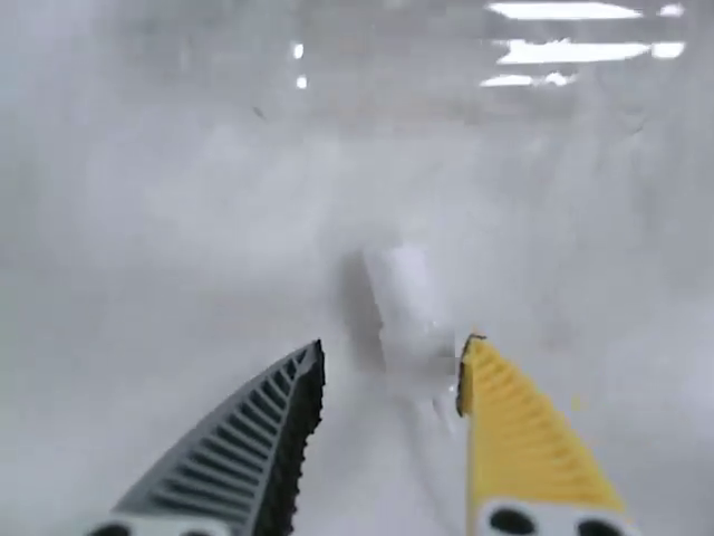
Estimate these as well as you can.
Q1. Please report the distance between the lens and the surface at (387, 235). A rough figure will do.
A1. I'd estimate 15 cm.

Q2. The surface at (553, 133) is how far from the camera? A rough figure will do.
A2. About 16 cm.

Q3. How distant is the surface at (387, 235) from the surface at (92, 436)? A rough figure will do.
A3. approx 10 cm

Q4. what depth is the surface at (528, 216) at
A rough figure will do.
A4. I'd say 16 cm.

Q5. Is it the surface at (695, 94) or the surface at (92, 436) that's closer to the camera?
A5. the surface at (92, 436)

